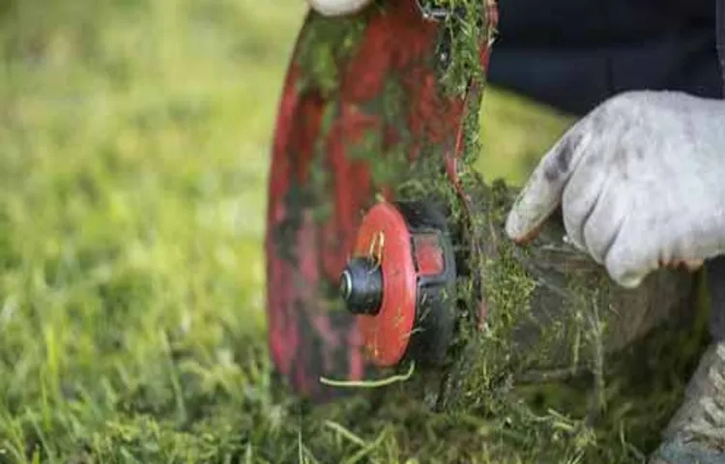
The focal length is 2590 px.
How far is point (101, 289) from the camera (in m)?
2.222
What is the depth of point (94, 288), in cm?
221.8
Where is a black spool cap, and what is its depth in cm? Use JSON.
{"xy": [362, 286], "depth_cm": 171.7}
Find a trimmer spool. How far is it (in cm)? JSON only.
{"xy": [402, 284], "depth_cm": 169.8}
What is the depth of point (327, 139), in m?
1.961
